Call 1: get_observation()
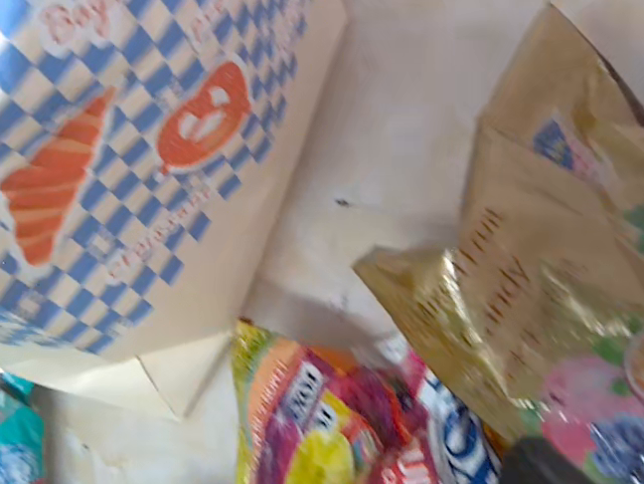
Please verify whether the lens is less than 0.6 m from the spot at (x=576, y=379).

yes

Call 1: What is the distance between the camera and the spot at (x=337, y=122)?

0.445 m

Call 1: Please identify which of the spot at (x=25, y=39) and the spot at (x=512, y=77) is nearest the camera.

the spot at (x=25, y=39)

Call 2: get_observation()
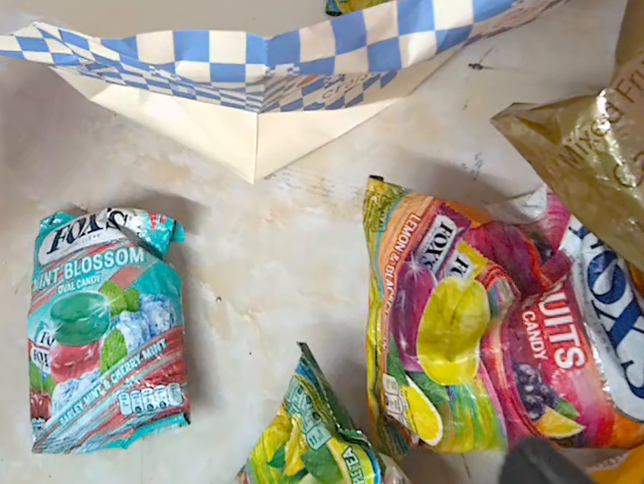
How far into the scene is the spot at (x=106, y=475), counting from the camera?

0.436 m

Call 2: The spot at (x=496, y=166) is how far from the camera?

0.397 m

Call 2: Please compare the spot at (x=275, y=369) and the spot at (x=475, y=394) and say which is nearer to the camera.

the spot at (x=475, y=394)

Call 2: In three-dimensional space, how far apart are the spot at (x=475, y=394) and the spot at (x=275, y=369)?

0.124 m

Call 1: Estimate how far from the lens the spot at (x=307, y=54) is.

0.369 m

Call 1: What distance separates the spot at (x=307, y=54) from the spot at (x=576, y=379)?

0.190 m

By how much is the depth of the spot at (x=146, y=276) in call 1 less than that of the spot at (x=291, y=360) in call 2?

0.107 m

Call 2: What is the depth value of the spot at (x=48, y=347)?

0.432 m

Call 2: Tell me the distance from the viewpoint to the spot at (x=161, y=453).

0.428 m

